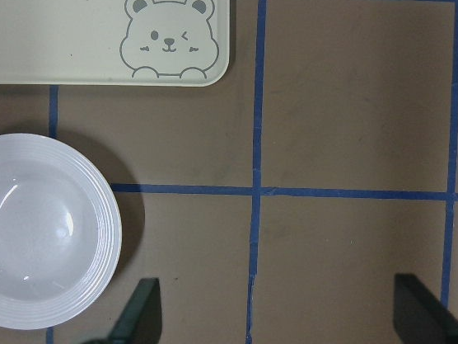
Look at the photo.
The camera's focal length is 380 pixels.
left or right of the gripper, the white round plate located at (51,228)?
Easy: left.

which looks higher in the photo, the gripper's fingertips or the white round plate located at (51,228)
The white round plate located at (51,228) is higher in the photo.

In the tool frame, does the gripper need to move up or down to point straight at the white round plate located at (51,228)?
The gripper should go down.

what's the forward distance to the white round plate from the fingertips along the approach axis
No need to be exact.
283 millimeters forward.

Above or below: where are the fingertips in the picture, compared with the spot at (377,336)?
In the picture, the fingertips are above the spot at (377,336).

